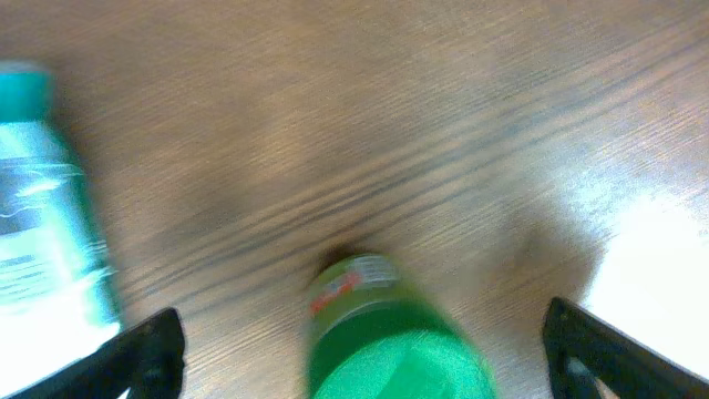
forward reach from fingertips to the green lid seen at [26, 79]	9 centimeters
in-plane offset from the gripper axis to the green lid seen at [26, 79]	left 14 centimeters, up 5 centimeters
